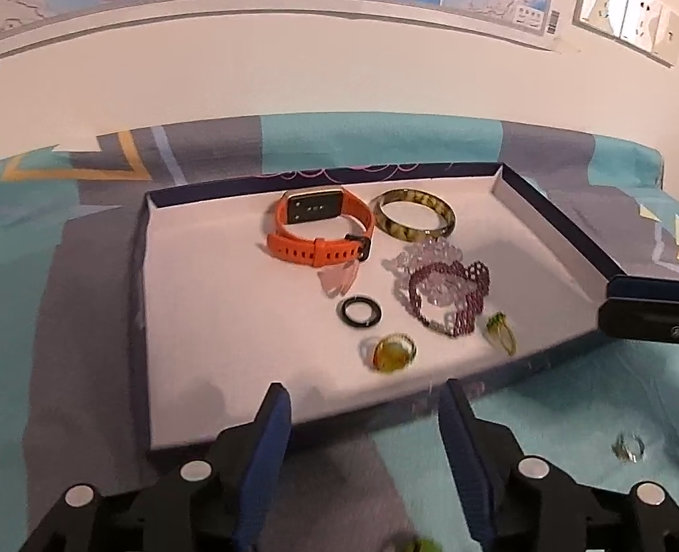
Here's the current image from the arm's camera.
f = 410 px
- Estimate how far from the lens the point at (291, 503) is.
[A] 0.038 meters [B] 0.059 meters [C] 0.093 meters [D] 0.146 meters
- D
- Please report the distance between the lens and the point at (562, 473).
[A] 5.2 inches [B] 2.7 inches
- B
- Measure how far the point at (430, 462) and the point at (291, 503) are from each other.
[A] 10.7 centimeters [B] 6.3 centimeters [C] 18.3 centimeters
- B
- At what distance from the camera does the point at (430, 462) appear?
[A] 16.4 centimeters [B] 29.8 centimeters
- A
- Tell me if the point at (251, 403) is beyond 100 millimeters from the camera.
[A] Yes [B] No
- A
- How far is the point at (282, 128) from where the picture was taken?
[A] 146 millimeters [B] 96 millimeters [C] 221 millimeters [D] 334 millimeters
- D
